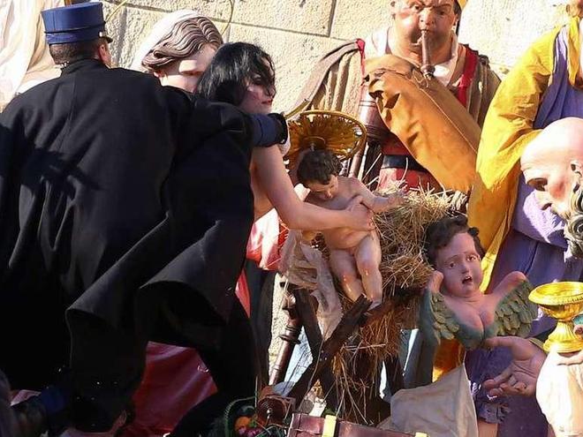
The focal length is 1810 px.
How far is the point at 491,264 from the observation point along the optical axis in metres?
6.84

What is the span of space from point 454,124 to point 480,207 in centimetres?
41

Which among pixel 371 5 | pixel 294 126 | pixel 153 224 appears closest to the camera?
pixel 153 224

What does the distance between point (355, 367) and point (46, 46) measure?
2.55m

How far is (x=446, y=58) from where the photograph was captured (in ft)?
24.2

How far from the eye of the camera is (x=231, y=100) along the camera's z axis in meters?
5.81

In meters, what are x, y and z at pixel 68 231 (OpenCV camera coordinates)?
(-0.65, 0.04, 5.28)

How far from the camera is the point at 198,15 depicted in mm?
6174

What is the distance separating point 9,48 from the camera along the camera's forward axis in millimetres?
8047

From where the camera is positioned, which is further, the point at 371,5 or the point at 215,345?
the point at 371,5

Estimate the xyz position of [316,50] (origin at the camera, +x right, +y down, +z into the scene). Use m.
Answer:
(0.12, -0.83, 8.91)

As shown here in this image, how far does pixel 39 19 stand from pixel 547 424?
9.86 ft

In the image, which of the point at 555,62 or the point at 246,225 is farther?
the point at 555,62

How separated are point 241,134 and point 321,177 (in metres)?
0.67

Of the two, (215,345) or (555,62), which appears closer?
(215,345)

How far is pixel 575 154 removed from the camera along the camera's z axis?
567 centimetres

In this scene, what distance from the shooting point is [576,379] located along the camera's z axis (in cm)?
576

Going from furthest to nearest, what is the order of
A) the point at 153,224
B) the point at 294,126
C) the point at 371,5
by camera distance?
1. the point at 371,5
2. the point at 294,126
3. the point at 153,224

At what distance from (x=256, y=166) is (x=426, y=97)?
1.43 m

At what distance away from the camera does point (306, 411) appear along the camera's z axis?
6281mm

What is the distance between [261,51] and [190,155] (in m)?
0.61

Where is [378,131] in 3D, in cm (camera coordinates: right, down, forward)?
(34, -34, 714)

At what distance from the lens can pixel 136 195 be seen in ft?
17.3
